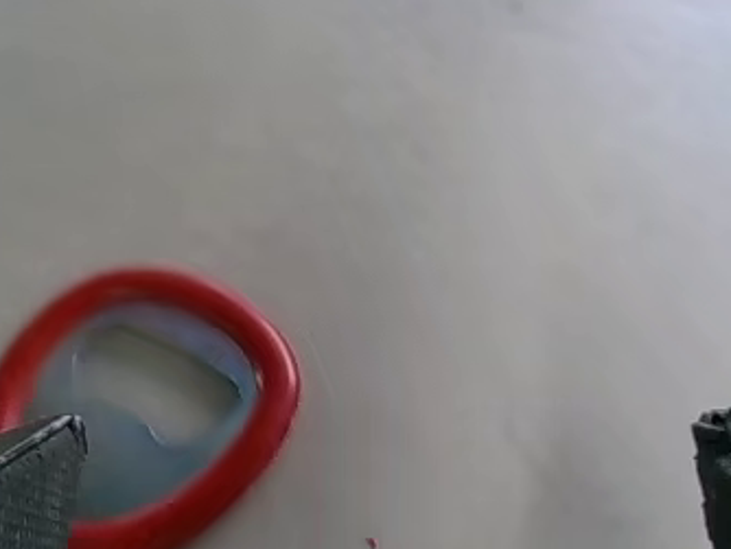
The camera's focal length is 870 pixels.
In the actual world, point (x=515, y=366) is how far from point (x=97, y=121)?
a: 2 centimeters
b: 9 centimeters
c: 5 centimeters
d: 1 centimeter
b
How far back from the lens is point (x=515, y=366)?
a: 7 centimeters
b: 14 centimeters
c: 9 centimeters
b
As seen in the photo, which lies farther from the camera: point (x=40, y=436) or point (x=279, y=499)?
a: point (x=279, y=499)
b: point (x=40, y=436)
a
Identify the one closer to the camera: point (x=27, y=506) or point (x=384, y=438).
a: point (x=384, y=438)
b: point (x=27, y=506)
b
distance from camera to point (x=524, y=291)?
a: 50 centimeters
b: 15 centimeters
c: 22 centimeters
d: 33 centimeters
b
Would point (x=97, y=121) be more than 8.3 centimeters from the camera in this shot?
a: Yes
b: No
a
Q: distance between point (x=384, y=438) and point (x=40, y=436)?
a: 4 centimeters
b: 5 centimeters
b
